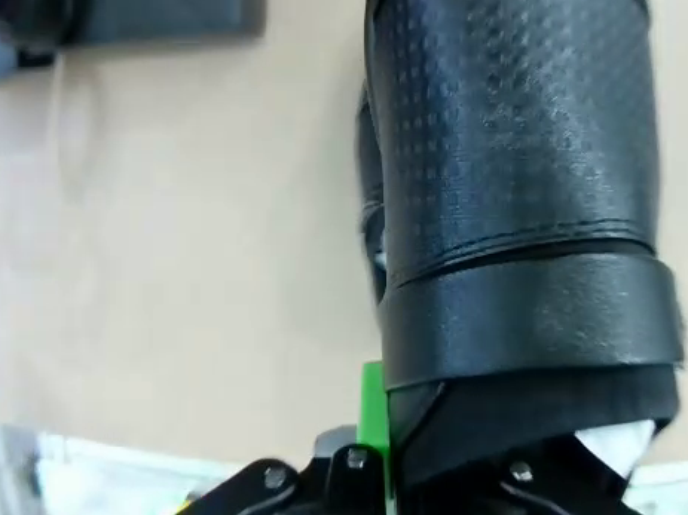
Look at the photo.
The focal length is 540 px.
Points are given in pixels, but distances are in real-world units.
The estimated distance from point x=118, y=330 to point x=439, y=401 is 0.449 meters.
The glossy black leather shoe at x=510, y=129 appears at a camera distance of 0.094 meters.
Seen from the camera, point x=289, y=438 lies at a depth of 0.461 meters.
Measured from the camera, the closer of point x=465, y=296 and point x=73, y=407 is point x=465, y=296.
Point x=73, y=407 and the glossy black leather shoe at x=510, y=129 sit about 0.537 meters from each other.
